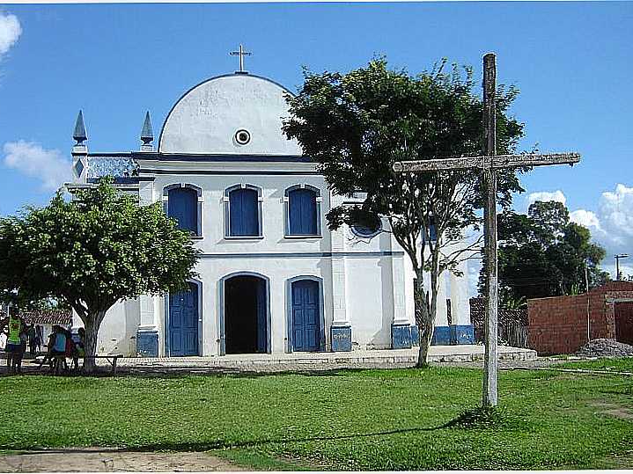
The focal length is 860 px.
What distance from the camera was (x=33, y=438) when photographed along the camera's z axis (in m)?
9.01

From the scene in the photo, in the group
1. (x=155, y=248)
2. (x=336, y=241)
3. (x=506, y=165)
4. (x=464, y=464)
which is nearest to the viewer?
(x=464, y=464)

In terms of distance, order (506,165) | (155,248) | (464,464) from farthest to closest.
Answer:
1. (155,248)
2. (506,165)
3. (464,464)

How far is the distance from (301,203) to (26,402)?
38.6 ft

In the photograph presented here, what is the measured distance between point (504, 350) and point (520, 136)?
6.66 metres

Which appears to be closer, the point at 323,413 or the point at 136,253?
the point at 323,413

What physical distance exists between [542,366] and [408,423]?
9080 mm

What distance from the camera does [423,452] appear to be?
7807 mm

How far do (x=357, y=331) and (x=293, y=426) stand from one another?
13530 mm

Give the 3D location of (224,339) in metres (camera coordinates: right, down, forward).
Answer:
(-2.42, 2.67, 22.36)

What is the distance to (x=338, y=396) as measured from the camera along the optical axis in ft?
41.0

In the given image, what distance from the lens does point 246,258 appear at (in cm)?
2258

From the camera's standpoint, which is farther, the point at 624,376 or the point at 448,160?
the point at 624,376

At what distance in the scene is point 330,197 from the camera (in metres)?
22.9

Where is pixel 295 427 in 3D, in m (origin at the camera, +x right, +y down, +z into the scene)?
(-0.23, 2.12, 9.50)

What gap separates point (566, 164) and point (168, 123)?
15362 mm

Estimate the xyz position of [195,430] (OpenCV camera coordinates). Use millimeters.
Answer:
(-1336, 2145, 9461)

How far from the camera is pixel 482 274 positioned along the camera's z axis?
3146 cm

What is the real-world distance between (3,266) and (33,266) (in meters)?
0.79

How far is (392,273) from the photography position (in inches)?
913

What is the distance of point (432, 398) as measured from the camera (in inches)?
470

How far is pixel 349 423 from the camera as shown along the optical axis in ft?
32.0

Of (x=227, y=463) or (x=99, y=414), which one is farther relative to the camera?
(x=99, y=414)
